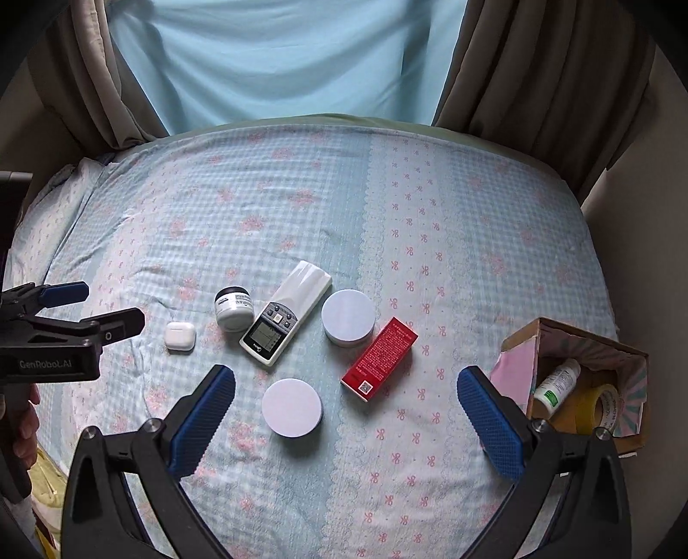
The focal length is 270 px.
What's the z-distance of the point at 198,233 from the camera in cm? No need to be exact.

Roughly 44 cm.

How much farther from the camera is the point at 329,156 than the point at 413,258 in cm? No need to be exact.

Roughly 11 cm.

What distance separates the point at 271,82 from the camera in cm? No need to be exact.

Roughly 66 cm.

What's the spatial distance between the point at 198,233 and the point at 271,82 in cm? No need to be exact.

Roughly 66 cm.

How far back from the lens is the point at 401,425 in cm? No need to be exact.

Roughly 31 cm.

